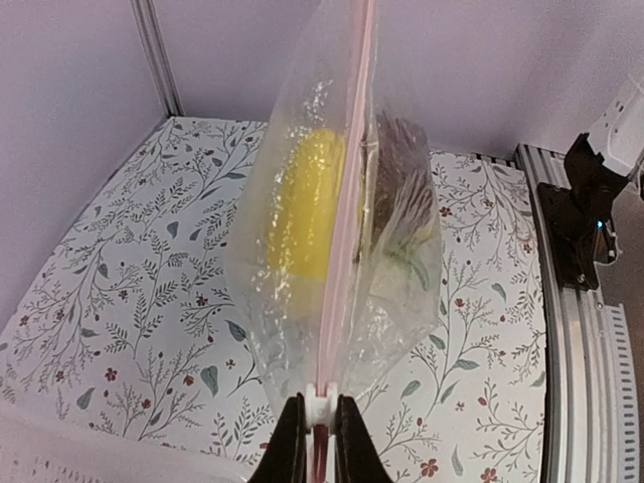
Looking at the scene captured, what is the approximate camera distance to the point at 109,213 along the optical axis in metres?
0.48

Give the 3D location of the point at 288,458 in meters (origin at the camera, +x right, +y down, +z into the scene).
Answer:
(-0.007, 0.047, 0.063)

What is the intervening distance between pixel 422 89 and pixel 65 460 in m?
0.74

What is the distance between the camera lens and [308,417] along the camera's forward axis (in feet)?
0.28

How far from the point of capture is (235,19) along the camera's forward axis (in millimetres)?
519

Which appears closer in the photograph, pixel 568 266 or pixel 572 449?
pixel 572 449

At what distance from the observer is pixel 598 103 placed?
1.456ft

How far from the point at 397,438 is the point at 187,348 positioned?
23.8 cm

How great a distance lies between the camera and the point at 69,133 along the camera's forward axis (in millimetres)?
448

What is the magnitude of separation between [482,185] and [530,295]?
0.20 m

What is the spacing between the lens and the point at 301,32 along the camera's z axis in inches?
20.37

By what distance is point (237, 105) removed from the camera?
2.178 feet

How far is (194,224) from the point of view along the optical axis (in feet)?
1.50

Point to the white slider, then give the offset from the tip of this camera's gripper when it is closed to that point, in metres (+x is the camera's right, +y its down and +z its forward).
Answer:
(322, 408), offset (0.001, -0.005, -0.007)

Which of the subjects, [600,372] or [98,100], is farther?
[98,100]

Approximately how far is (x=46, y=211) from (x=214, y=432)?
434 millimetres

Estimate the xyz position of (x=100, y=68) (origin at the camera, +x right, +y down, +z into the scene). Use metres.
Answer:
(-0.386, -0.297, 0.471)

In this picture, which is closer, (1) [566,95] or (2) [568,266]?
(2) [568,266]
